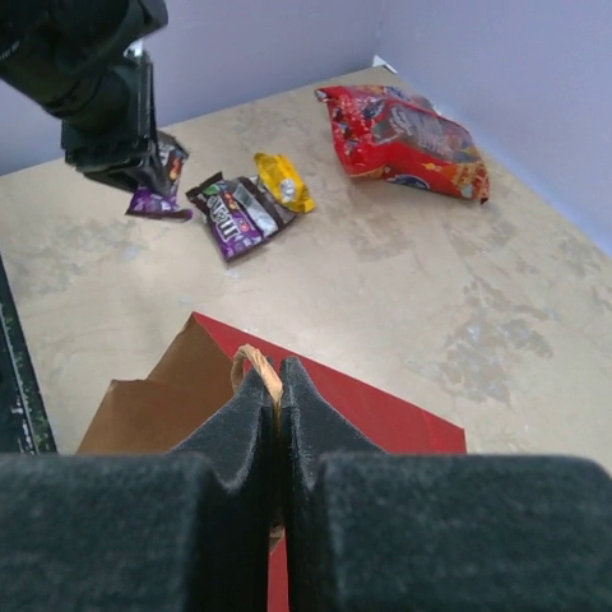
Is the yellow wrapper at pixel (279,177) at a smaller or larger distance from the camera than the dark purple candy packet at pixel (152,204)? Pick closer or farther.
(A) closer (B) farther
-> (B) farther
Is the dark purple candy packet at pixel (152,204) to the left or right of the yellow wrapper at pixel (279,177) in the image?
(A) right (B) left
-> (B) left
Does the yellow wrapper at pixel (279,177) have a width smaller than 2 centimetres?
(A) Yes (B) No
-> (B) No
